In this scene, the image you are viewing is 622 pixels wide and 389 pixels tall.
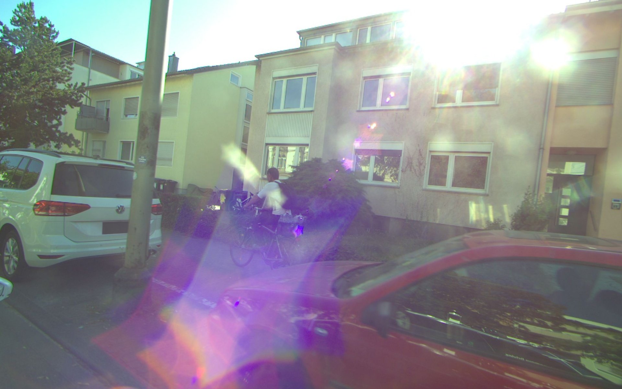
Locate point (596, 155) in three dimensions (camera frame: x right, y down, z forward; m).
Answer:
(9.90, -1.61, 11.13)

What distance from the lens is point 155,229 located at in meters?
4.87

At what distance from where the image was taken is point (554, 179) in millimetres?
11808

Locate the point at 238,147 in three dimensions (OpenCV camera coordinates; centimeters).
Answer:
(-543, -392, 2349)

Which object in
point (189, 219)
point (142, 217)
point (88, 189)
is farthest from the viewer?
point (189, 219)

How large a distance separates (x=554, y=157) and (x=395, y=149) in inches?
225

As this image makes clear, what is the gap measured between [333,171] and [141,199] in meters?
8.93

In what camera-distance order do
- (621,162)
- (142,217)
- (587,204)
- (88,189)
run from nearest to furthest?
(142,217), (88,189), (621,162), (587,204)

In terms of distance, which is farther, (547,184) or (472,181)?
(472,181)

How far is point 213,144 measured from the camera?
72.3 ft

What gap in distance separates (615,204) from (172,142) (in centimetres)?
2189

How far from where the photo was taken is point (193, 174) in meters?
20.9

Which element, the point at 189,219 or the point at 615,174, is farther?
the point at 615,174

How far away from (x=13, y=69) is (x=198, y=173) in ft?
38.5

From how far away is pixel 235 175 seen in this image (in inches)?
954

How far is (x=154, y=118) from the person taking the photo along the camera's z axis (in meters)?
3.52

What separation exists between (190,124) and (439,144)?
49.8ft

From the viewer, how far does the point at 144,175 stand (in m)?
3.51

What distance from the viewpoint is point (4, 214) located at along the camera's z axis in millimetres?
4061

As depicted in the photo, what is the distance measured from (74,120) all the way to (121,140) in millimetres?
10018

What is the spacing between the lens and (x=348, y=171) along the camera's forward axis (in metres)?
12.4

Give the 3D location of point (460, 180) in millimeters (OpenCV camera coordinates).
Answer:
(7301, -1088, 15721)

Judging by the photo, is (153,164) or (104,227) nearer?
(153,164)
